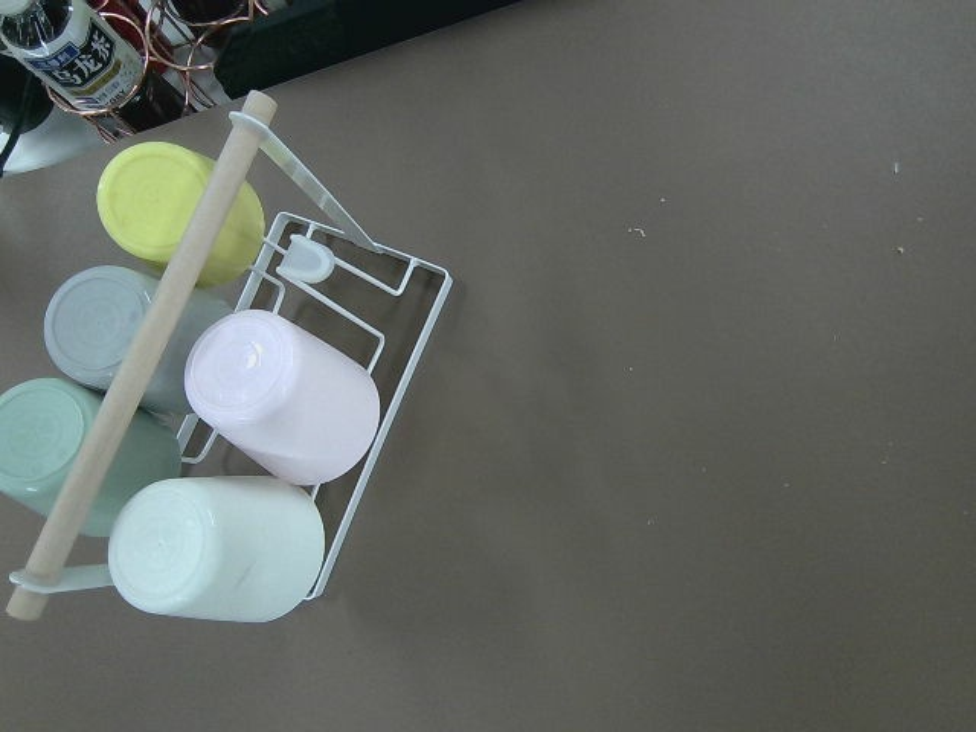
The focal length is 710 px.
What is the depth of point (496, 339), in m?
0.468
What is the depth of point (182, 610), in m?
0.303
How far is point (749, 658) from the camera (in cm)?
41.3
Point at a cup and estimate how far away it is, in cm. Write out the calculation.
Pixel: (221, 548)
Endpoints: (109, 549), (324, 549)
Size in pixels = 324 - 109 = 215 px
Real size: about 10.1 cm
Depth = focal length * real size / size in pixels = 710 * 10.1 / 215 = 33.4 cm
